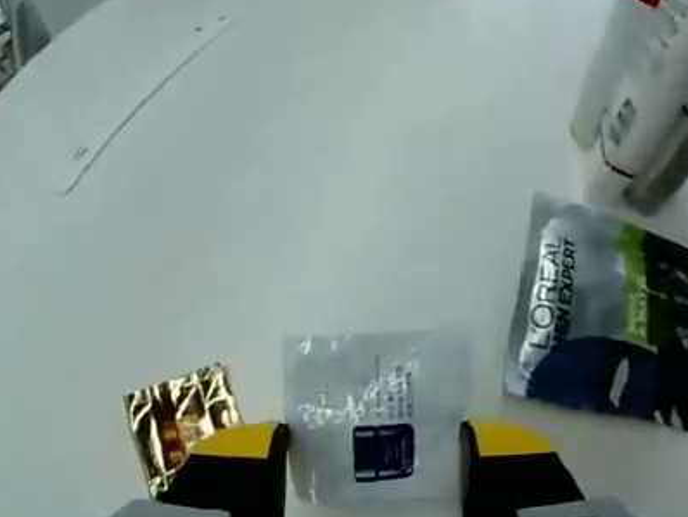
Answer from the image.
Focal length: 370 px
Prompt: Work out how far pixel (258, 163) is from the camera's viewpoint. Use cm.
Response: Its depth is about 22.8 cm.

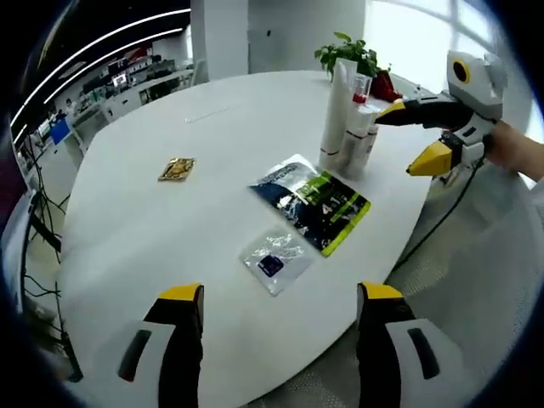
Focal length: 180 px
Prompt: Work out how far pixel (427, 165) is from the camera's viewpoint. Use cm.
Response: Its depth is about 11.4 cm.

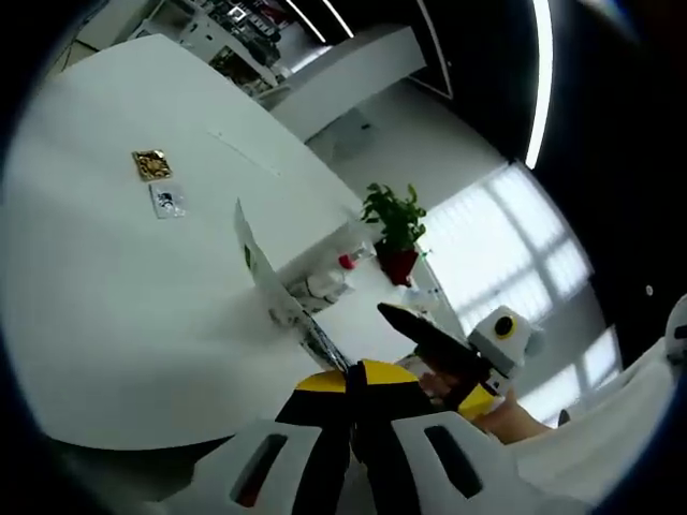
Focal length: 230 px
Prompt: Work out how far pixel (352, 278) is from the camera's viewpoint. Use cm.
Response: Its depth is about 70.5 cm.

